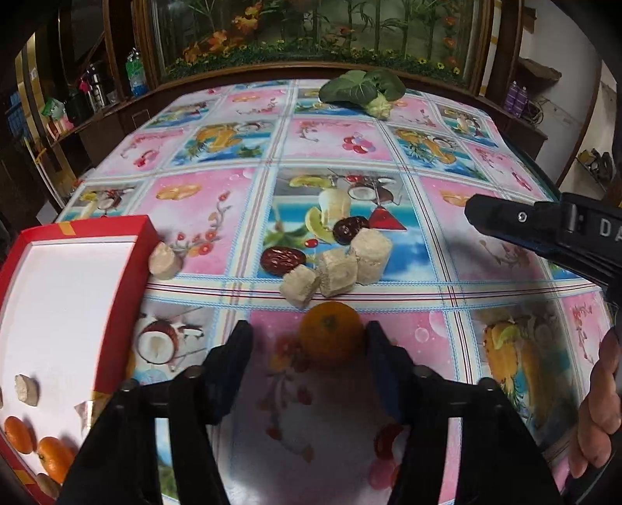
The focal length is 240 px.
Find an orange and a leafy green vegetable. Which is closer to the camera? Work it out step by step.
Orange: pixel (331, 333), depth ≈ 10.4 cm
Leafy green vegetable: pixel (361, 91), depth ≈ 30.1 cm
Depths: 10.4 < 30.1
Answer: orange
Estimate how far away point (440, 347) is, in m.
0.123
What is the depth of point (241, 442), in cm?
9.3
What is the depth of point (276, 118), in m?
0.312
